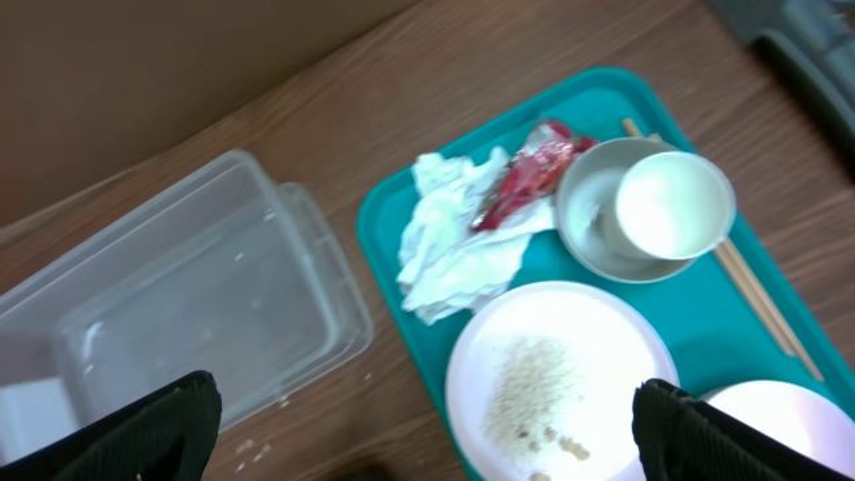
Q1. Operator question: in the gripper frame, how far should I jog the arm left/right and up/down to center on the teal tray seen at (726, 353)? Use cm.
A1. right by 24.9 cm, then down by 17.0 cm

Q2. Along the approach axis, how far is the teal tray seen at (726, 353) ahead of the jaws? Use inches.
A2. 8.4 in

